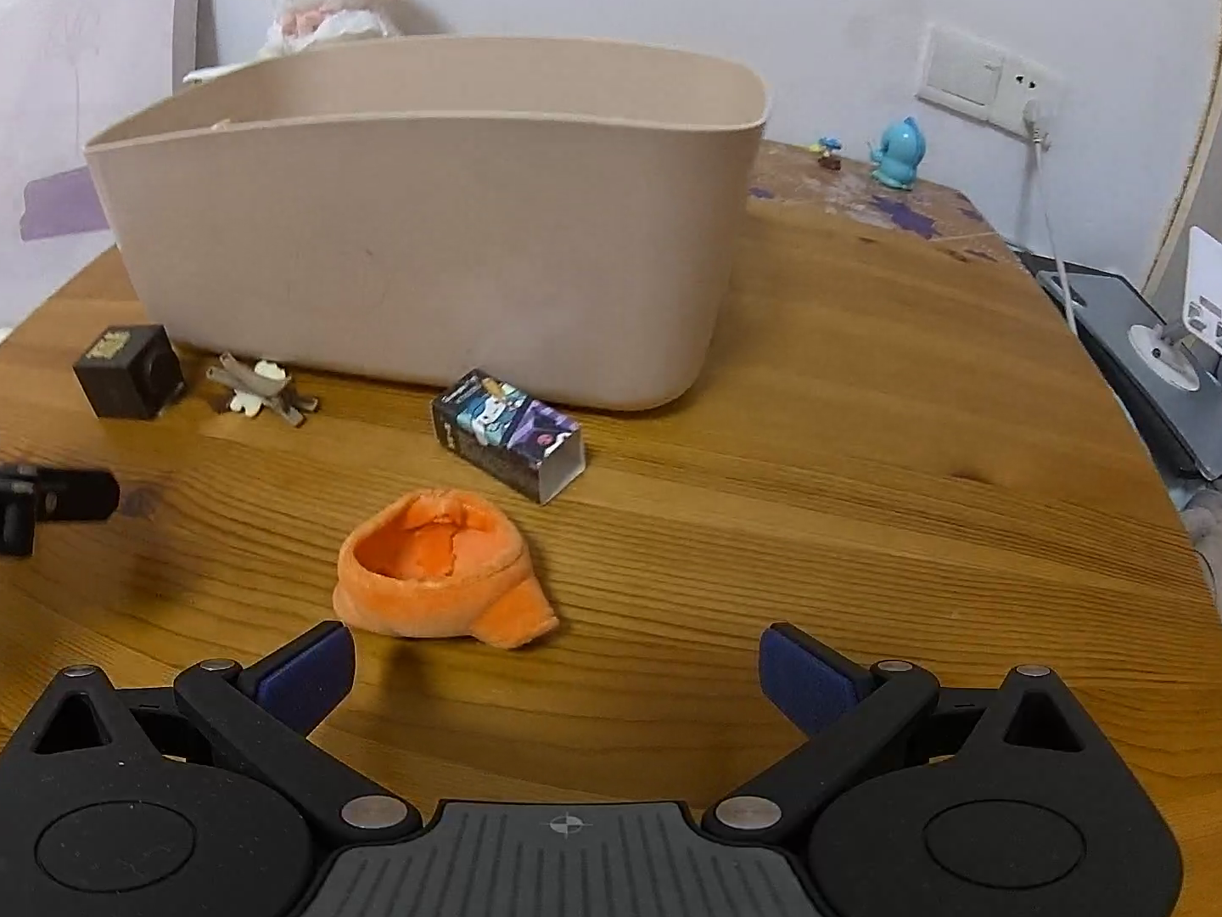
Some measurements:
How much jaw opening does the orange cloth at column 458, row 558 require?
A: 11.7 cm B: 5.4 cm

B

The small black box at column 128, row 374 or the orange cloth at column 458, row 558, which one's closer?
A: the orange cloth B: the small black box

A

